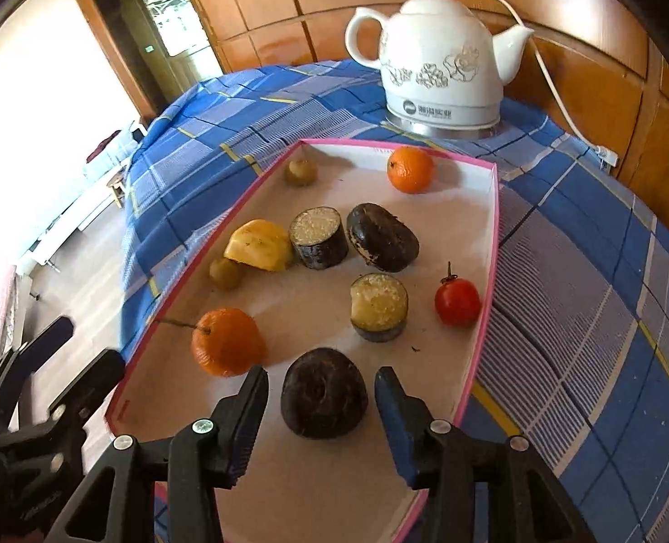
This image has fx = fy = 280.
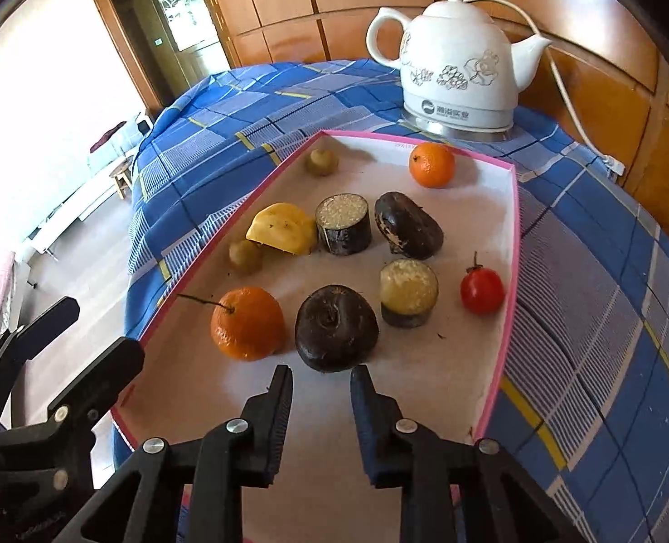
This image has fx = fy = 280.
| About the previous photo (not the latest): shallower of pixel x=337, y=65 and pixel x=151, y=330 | pixel x=151, y=330 |
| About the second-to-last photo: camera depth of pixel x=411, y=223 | 7.8 in |
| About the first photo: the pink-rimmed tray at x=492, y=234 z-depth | 6.0 in |
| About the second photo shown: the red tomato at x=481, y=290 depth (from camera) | 5.3 in |
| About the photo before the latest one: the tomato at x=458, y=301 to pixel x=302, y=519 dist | 5.5 in |
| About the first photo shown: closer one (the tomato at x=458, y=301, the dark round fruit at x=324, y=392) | the dark round fruit |
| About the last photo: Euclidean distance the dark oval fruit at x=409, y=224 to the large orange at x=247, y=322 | 4.0 in |
